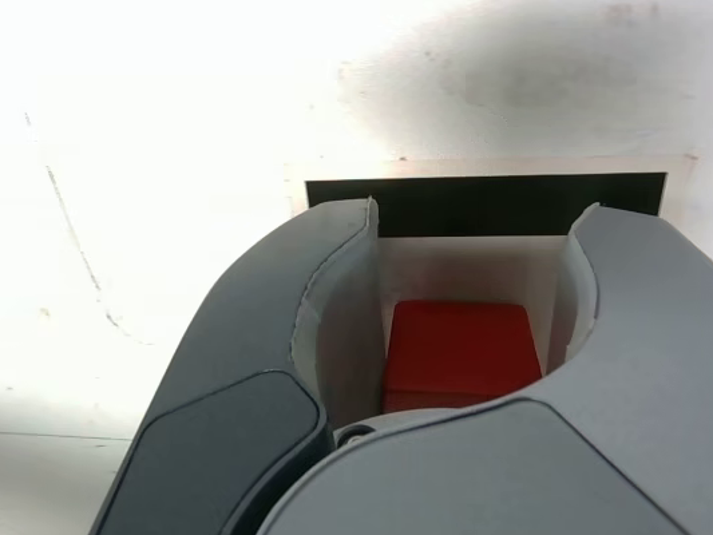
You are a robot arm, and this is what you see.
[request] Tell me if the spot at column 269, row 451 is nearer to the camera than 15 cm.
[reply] yep
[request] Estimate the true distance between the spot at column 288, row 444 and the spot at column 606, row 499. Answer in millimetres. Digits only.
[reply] 37
